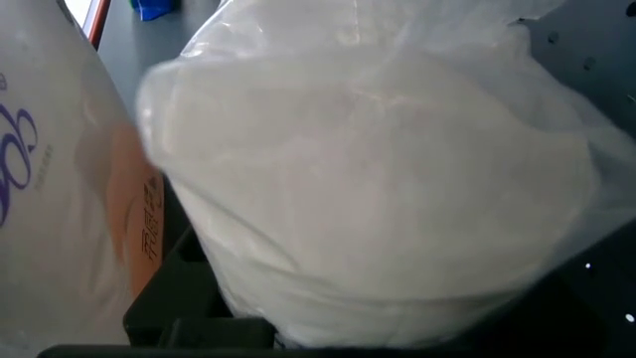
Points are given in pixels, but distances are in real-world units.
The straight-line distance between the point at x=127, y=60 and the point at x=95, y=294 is 10 in.
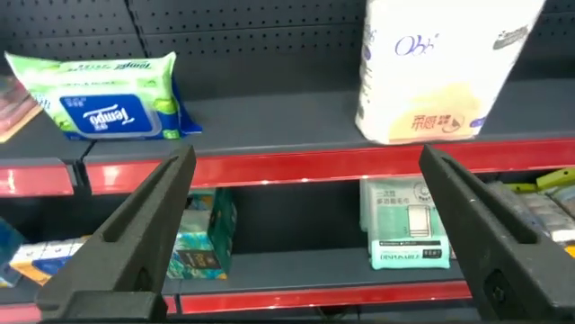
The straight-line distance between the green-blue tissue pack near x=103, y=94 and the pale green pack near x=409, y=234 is 24 in.
